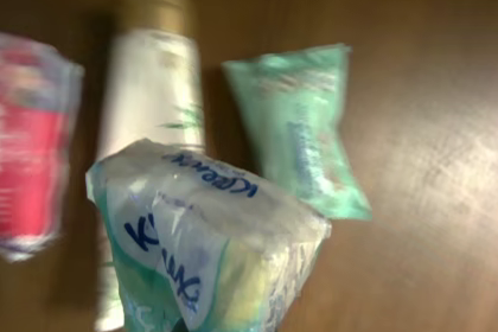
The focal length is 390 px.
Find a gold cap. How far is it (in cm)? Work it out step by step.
Pixel: (155, 6)
Opposite edges: (119, 7), (193, 13)
Apparent size = sqrt((193 - 119)^2 + (13 - 7)^2) = 74 px
True size: about 5.2 cm
Depth = focal length * true size / apparent size = 390 * 5.2 / 74 = 27.4 cm
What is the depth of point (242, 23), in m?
0.286
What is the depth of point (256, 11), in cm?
28.6
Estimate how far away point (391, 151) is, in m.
0.303
